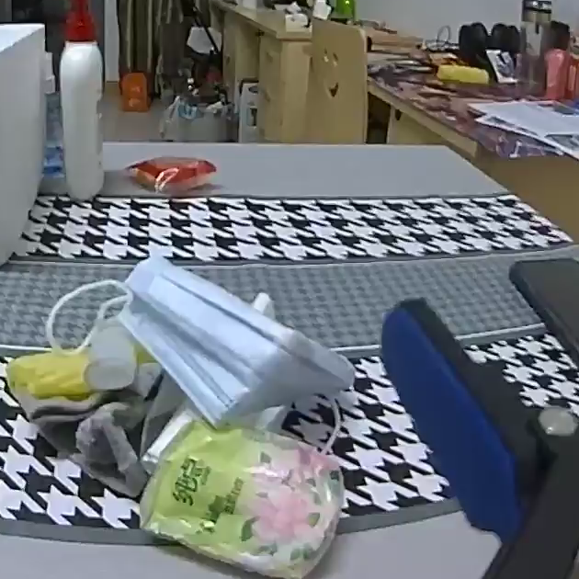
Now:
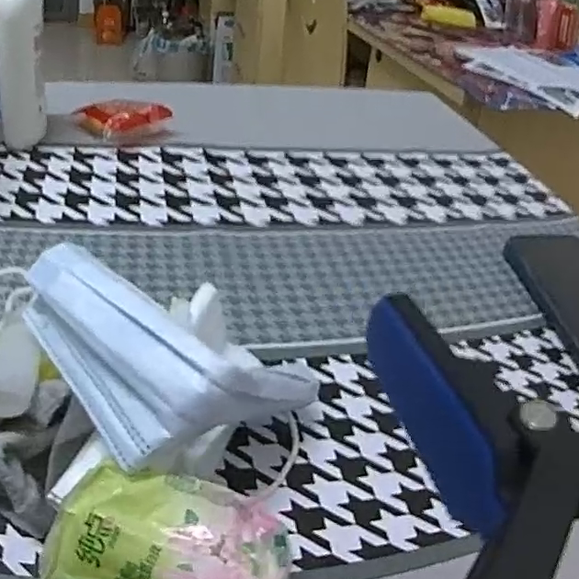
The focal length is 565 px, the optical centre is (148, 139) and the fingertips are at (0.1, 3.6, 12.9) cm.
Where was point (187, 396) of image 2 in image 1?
[263, 358]
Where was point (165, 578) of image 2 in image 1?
[247, 507]
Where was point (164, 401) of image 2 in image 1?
[245, 364]
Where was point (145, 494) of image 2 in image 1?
[228, 442]
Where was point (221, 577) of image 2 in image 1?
[290, 502]
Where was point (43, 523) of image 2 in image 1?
[139, 481]
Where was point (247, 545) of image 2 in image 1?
[309, 481]
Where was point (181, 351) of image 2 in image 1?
[257, 327]
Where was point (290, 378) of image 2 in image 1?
[335, 356]
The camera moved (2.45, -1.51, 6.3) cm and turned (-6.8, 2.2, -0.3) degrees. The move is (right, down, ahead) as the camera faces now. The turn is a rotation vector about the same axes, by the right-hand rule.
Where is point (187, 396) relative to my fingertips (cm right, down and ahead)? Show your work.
Same point in image 1: (263, 358)
Lens distortion: noticeable, but triangulation still works here
Corrected for the turn = (263, 358) rotated by (6.8, -2.2, 0.3) degrees = (236, 283)
Shift in y = 283 - 396 = -113 px
Pixels from centre = 283 - 139 = 144 px
Depth = (focal length * move down - pixels from centre * move ahead) / shift = (565 * (-1.51) - 144 * 6.3) / (-113) = (-853.15 - 907.2) / (-113) = -1760.35 / (-113) = 15.6 cm
Right of the camera ≈ 1.2 cm
Down from the camera ≈ 7.6 cm
From the fingertips = (right, down, depth) - fingertips = (1.2, 7.6, 15.6) - (0.1, 3.6, 12.9) = (1.1, 4.0, 2.7) cm
Between the fingers? no
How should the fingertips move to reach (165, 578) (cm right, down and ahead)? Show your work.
Same point in image 1: (247, 507)
Lens distortion: too large to triangulate
Depth by eye ≈ 13.3 cm
Right of the camera ≈ 0.5 cm
Down from the camera ≈ 13.3 cm
From the fingertips = (right, down, depth) - fingertips = (0.5, 13.3, 13.3) - (0.1, 3.6, 12.9) = (0.4, 9.7, 0.4) cm
Between the fingers? no
